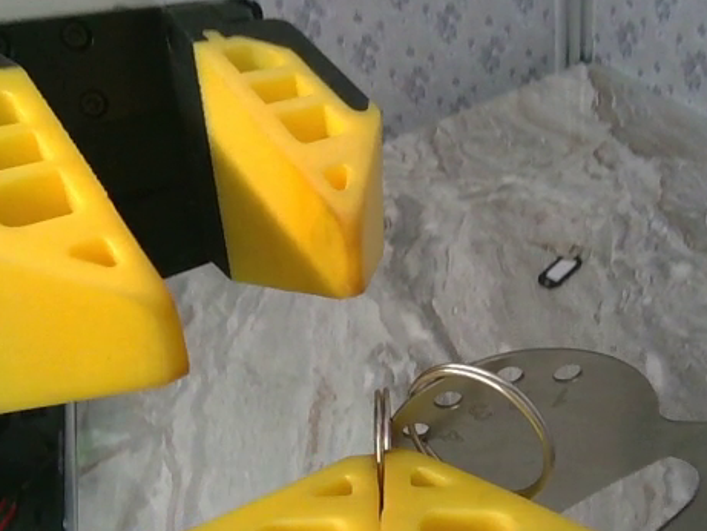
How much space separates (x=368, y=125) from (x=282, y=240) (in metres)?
0.028

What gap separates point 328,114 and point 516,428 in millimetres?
77

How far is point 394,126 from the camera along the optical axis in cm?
82.2

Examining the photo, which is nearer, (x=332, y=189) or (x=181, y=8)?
(x=332, y=189)

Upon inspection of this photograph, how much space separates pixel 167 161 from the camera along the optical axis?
6.03 inches

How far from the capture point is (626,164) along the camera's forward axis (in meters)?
0.624

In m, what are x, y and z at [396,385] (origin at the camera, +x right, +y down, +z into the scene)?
(0.036, 0.099, 0.495)

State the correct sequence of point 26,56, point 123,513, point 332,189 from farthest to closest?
point 123,513 → point 26,56 → point 332,189

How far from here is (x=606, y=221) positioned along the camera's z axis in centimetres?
57.2

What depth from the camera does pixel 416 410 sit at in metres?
0.119

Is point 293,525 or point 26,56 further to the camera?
point 26,56

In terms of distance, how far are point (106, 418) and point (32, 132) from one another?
501mm

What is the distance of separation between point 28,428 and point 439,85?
2.047 feet

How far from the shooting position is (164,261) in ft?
0.525

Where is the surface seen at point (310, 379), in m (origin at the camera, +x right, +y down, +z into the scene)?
(-0.037, 0.098, 0.520)

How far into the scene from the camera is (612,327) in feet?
1.590

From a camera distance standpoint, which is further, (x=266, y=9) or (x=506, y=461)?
(x=266, y=9)

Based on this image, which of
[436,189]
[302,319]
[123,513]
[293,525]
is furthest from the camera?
[436,189]

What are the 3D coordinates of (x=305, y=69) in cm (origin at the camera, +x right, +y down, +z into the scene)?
(-1.0, -4.1, 12.5)

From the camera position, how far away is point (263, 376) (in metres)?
0.535

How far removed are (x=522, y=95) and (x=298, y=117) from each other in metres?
0.721

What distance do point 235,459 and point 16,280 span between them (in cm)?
43.0

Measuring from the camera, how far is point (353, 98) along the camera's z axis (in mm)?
121
